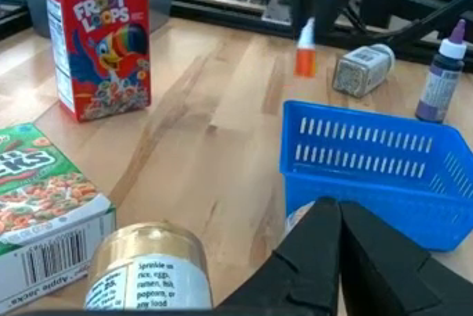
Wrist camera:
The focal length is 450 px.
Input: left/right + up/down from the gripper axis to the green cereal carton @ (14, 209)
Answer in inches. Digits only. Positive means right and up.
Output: (-6.9, -2.8)
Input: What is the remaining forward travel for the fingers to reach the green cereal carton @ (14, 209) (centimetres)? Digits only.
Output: 13.1
